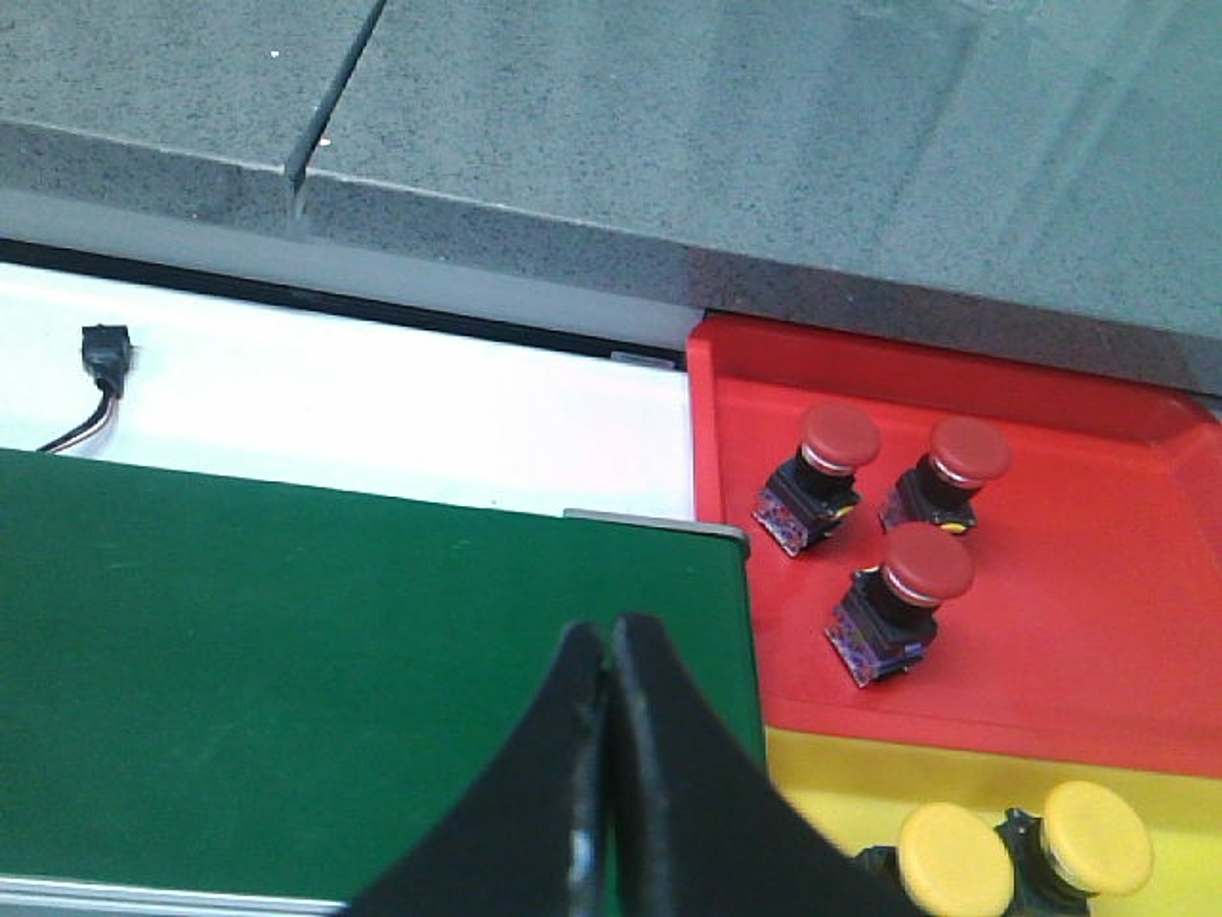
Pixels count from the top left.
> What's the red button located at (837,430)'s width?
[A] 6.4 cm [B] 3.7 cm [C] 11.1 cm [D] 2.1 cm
B
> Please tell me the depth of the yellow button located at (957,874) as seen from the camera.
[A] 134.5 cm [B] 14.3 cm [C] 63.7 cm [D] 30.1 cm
D
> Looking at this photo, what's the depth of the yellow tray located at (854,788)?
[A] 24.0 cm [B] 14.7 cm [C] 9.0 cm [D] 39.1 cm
D
